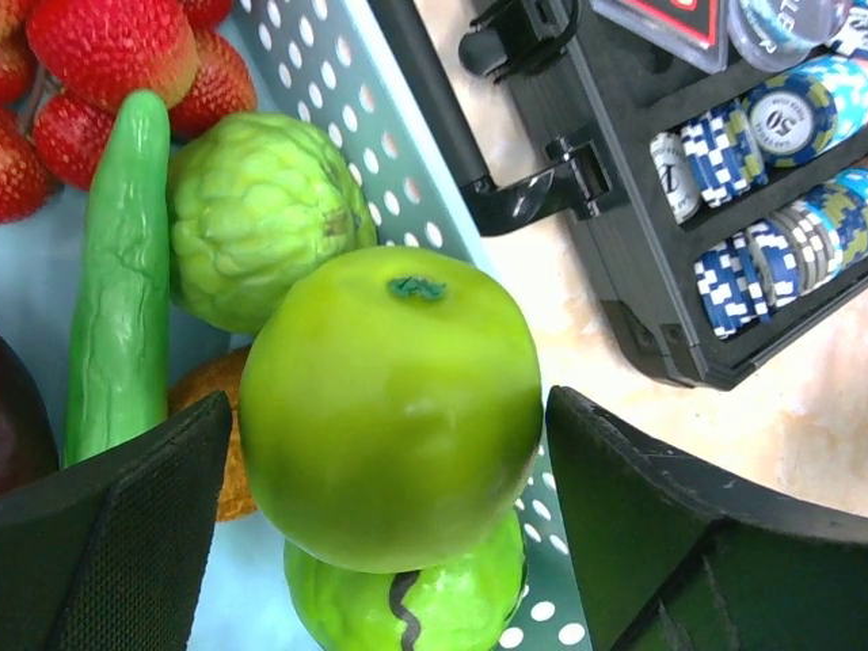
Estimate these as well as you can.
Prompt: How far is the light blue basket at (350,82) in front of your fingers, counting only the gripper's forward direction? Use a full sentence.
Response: Along the tool axis, the light blue basket at (350,82) sits beyond the tool tip by 8.6 centimeters.

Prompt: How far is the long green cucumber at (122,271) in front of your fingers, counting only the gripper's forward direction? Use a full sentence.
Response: Along the tool axis, the long green cucumber at (122,271) sits beyond the tool tip by 2.7 centimeters.

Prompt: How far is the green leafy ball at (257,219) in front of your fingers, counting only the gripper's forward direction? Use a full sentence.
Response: Along the tool axis, the green leafy ball at (257,219) sits beyond the tool tip by 4.2 centimeters.

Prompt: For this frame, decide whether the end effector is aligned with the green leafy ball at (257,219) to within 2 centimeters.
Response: No.

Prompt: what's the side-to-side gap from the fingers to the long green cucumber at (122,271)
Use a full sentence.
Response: The sideways correction needed to align the end effector with the long green cucumber at (122,271) is 7.0 centimeters to the left.

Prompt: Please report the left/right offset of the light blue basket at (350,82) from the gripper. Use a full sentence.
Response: The off-center distance of the light blue basket at (350,82) from the gripper centerline is 1.2 centimeters to the left.

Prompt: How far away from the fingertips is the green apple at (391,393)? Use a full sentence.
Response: Measured from the fingertips, the green apple at (391,393) is 3.2 centimeters away.

